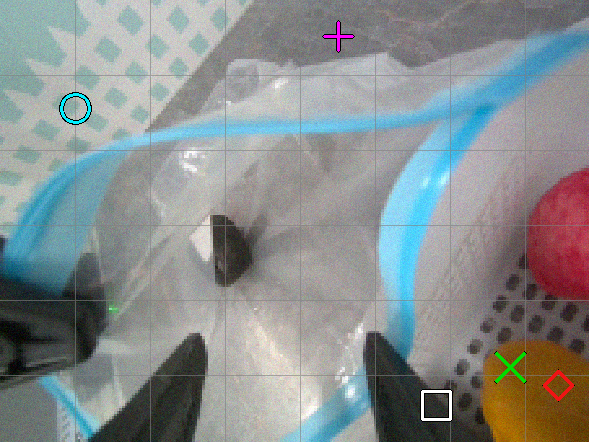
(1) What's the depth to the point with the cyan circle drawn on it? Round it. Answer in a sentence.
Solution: The camera is separated from the point with the cyan circle drawn on it by 0.43 meters.
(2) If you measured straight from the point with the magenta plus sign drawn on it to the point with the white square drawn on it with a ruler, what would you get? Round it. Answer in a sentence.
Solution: The real-world distance between the point with the magenta plus sign drawn on it and the point with the white square drawn on it is approximately 0.35 meters.
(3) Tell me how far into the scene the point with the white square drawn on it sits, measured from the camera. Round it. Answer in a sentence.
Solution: The photo places the point with the white square drawn on it at a depth of 0.07 meters.
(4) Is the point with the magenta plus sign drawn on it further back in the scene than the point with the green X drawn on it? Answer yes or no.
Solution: Yes.
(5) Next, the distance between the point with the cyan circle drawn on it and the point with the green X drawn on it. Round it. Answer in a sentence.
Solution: In the real scene, the point with the cyan circle drawn on it and the point with the green X drawn on it are separated by 0.64 meters, point to point.
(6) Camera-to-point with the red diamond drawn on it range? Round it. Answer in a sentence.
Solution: The depth of the point with the red diamond drawn on it is 0.12 meters.
